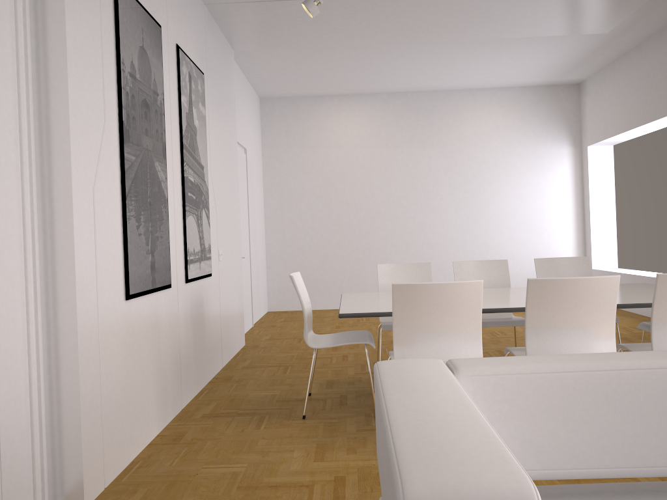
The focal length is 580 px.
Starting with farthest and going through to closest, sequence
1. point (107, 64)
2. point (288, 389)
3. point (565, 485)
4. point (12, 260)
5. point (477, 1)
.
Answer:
point (477, 1) → point (288, 389) → point (107, 64) → point (12, 260) → point (565, 485)

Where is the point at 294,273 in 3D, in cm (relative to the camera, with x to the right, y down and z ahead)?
(-28, 26, 414)

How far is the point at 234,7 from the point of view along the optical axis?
17.4 ft

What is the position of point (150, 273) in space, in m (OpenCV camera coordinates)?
(-1.11, 0.22, 3.51)

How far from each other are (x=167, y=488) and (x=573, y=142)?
8505 mm

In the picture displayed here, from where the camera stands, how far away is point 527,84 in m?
9.26

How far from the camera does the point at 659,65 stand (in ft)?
22.7

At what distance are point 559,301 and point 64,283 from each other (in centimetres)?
241

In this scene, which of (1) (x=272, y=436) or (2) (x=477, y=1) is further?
(2) (x=477, y=1)

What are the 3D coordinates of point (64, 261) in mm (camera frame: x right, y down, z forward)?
(-1204, 105, 2589)

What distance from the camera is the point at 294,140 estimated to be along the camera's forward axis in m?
9.45

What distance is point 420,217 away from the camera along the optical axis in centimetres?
940

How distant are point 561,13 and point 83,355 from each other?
5.41 m

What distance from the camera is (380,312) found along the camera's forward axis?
135 inches

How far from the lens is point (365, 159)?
9.42 metres

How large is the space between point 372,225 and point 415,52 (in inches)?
118

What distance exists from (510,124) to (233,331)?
5892 millimetres

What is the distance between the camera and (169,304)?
390cm

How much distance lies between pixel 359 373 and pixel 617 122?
559cm

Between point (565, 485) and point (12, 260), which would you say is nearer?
point (565, 485)

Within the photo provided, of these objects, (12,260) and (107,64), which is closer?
(12,260)

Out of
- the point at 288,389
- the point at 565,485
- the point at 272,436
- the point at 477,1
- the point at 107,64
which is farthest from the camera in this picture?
the point at 477,1

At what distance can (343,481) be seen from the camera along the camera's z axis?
2.78 metres
